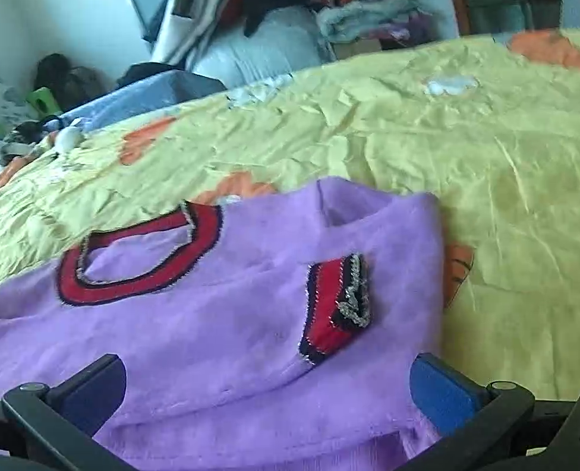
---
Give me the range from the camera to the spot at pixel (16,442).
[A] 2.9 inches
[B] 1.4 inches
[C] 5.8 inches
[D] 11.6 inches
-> [A]
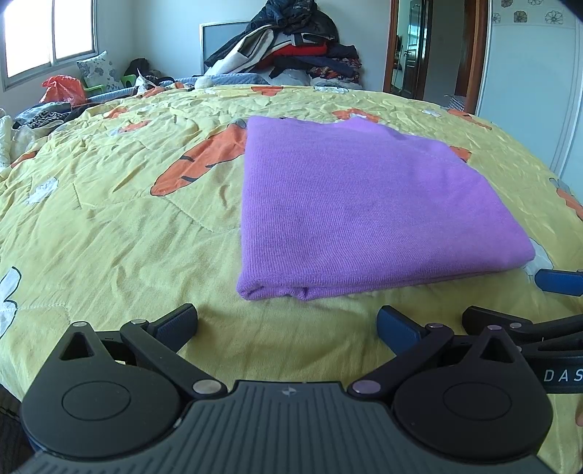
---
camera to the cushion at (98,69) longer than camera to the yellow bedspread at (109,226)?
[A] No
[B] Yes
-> [B]
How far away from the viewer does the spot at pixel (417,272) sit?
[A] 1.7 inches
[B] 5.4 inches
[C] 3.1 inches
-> [B]
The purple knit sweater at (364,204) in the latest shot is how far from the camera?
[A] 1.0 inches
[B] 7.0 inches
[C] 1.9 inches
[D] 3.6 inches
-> [B]
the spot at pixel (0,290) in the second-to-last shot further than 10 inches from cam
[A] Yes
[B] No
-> [A]
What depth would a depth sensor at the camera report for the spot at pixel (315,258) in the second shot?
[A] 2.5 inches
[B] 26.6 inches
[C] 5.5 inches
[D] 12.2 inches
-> [C]
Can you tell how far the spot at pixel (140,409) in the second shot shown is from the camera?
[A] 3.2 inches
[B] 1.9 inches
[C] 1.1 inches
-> [B]
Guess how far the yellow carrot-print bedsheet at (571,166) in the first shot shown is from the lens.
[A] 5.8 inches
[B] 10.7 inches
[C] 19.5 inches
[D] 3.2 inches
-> [B]
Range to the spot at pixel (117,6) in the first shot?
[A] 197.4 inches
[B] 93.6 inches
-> [B]
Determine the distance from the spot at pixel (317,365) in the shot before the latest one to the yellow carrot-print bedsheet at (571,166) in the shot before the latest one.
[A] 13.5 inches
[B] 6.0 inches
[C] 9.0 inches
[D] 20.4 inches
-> [C]
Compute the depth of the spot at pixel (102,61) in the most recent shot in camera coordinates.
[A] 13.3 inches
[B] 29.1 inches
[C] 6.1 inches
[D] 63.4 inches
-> [D]
